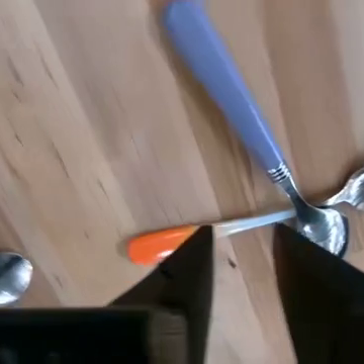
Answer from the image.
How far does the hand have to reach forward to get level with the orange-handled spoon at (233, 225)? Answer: 7.2 centimeters
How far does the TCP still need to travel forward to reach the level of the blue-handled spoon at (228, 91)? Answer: 6.6 centimeters
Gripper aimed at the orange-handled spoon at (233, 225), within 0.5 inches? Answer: no
